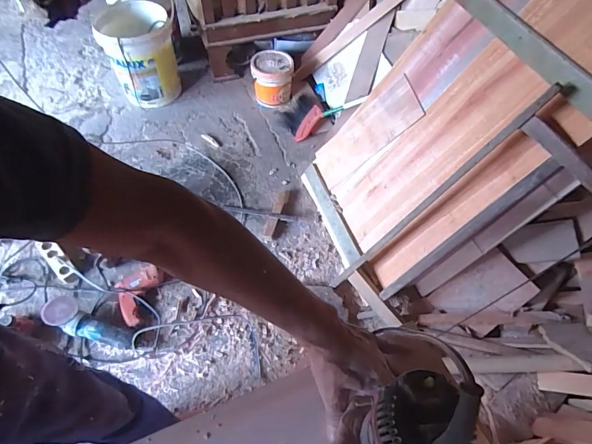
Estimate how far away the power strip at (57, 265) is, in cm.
131.0
